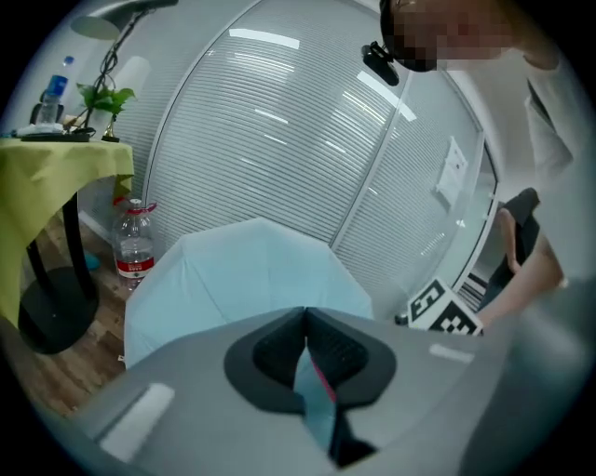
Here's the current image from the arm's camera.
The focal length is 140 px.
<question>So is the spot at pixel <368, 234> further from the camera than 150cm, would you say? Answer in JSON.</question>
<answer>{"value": false}</answer>
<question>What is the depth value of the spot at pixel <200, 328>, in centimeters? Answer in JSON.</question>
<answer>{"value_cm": 22.5}</answer>
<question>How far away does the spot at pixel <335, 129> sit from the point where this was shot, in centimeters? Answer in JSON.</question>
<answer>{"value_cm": 59.5}</answer>
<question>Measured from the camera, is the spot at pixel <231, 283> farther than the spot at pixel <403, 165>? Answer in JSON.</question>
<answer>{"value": false}</answer>
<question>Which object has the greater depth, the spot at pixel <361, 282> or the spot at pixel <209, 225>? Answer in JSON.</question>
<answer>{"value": "spot at pixel <361, 282>"}</answer>
